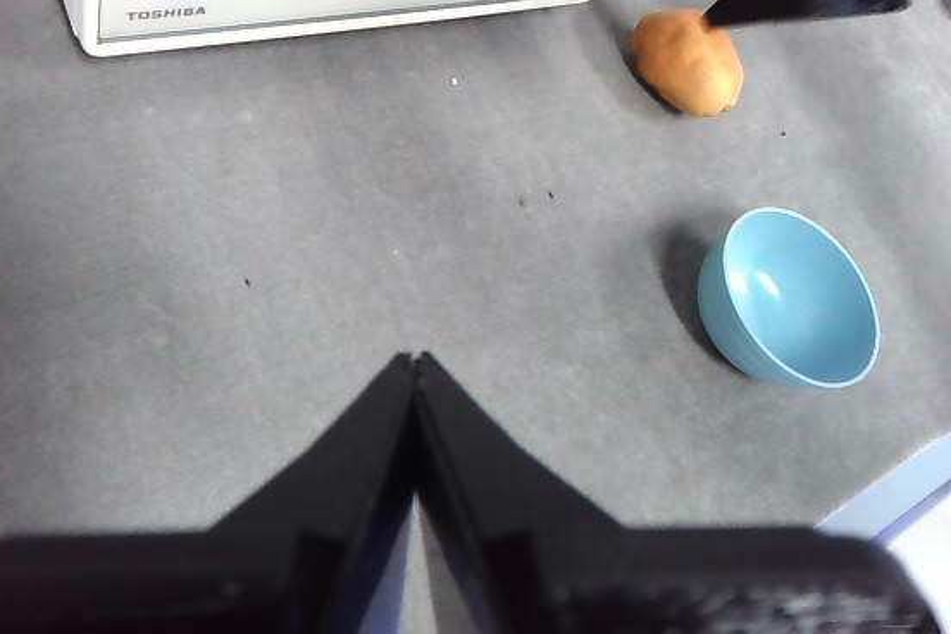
How far does the potato lie from the point of view of this shot?
0.568 m
How long is the potato, measured along its longest visible side?
0.092 m
In this picture, how far from the camera is the empty bowl?
0.542 m
